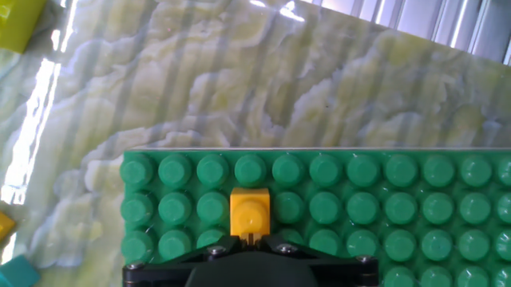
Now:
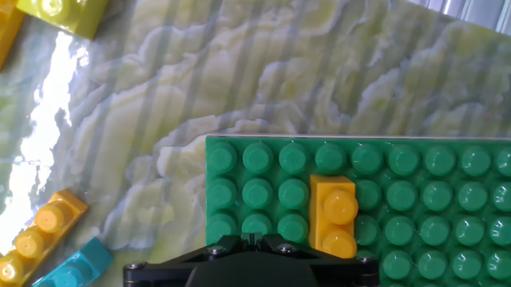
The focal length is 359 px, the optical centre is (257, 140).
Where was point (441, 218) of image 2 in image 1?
[369, 231]
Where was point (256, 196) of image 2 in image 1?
[172, 211]
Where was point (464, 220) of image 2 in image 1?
[393, 234]
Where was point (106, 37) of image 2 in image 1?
[36, 51]
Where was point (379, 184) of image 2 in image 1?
[303, 196]
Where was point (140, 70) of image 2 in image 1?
[70, 83]
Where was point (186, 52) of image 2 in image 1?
[115, 64]
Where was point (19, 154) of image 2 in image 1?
out of view
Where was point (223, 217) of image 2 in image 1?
[138, 234]
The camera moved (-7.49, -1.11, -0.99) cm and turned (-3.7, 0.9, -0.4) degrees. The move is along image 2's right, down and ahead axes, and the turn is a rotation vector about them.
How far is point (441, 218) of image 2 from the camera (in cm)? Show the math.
In image 1: (369, 231)
Lens distortion: small
Without the rotation = (369, 231) rotated by (3.7, -0.9, 0.4) degrees = (361, 207)
Shift in x = 361 - 441 = -80 px
Pixels from centre = 361 - 257 = 104 px
Depth = (focal length * move right - pixels from centre * move ahead) / shift = (359 * (-7.49) - 104 * (-0.99)) / (-80) = (-2688.91 - (-102.96)) / (-80) = -2585.95 / (-80) = 32.3 cm
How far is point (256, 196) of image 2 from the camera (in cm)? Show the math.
In image 1: (172, 211)
Lens distortion: small
Without the rotation = (172, 211) rotated by (3.7, -0.9, 0.4) degrees = (167, 187)
Shift in x = 167 - 256 = -89 px
Pixels from centre = 167 - 257 = -90 px
Depth = (focal length * move right - pixels from centre * move ahead) / shift = (359 * (-7.49) - (-90) * (-0.99)) / (-89) = (-2688.91 - 89.1) / (-89) = -2778.01 / (-89) = 31.2 cm
